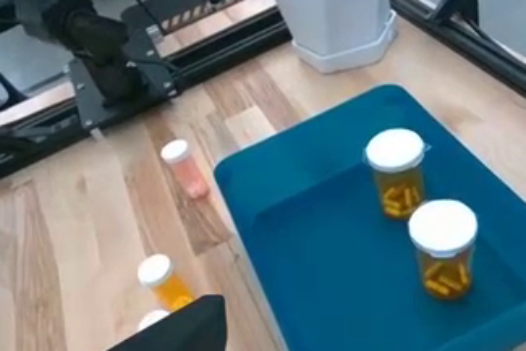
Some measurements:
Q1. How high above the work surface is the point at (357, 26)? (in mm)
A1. 49 mm

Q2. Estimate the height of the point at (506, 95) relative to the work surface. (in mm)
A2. 0 mm

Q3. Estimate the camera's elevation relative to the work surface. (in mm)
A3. 347 mm

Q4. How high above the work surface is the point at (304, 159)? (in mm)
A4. 37 mm

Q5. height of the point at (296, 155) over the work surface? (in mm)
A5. 45 mm

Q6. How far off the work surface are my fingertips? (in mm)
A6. 255 mm

